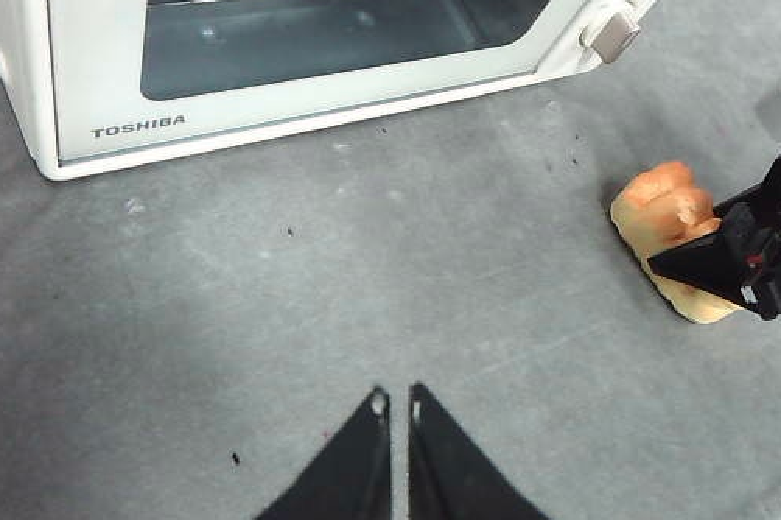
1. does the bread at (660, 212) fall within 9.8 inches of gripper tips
no
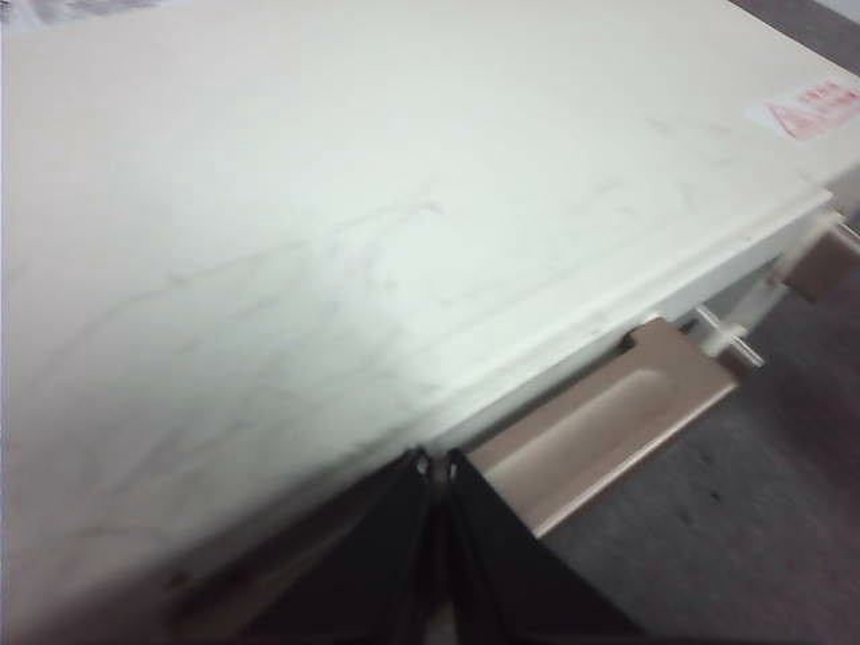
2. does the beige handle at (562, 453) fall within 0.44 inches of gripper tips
no
